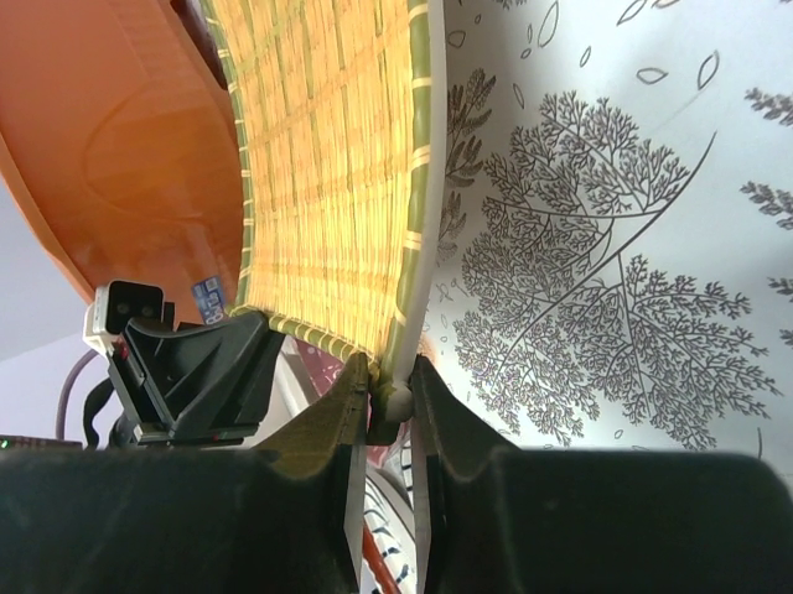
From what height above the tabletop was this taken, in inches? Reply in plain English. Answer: The lens's height over the tabletop is 4.2 in.
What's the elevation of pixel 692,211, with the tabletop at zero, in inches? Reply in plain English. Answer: Pixel 692,211 is 0.0 in above the tabletop.
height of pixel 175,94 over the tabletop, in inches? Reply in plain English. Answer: Measured up from the tabletop, pixel 175,94 is at 1.9 in.
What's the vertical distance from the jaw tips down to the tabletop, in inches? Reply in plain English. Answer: The fingertips are 2.3 in off the tabletop.
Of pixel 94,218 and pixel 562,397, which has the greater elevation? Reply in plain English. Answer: The one that's higher is pixel 94,218.
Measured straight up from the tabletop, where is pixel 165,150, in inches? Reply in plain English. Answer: Pixel 165,150 is 2.8 in above the tabletop.
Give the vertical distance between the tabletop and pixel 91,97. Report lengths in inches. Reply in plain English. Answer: Pixel 91,97 is 4.0 in above the tabletop.
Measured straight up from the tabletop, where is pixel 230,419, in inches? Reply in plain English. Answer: Pixel 230,419 is 4.2 in above the tabletop.
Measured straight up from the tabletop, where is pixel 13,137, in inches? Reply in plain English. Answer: Pixel 13,137 is 6.1 in above the tabletop.
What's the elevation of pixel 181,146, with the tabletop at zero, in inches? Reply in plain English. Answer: Measured up from the tabletop, pixel 181,146 is at 2.4 in.
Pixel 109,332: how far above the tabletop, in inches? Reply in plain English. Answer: Relative to the tabletop, the height of pixel 109,332 is 6.1 in.
